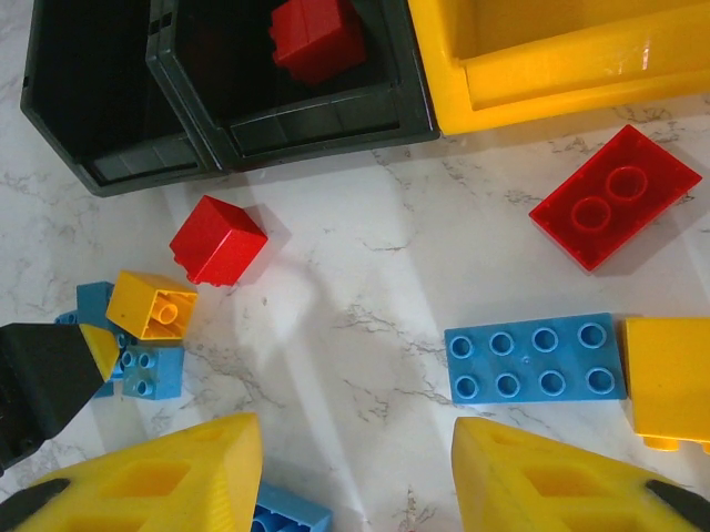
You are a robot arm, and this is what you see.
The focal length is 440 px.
Input: Looking at this frame, should the TCP go left to align with the flat blue plate at (533,357)?
Output: No
Input: depth from camera for the flat blue plate at (533,357)
In mm, please. No need to be exact. Leave out the unit.
Output: 169
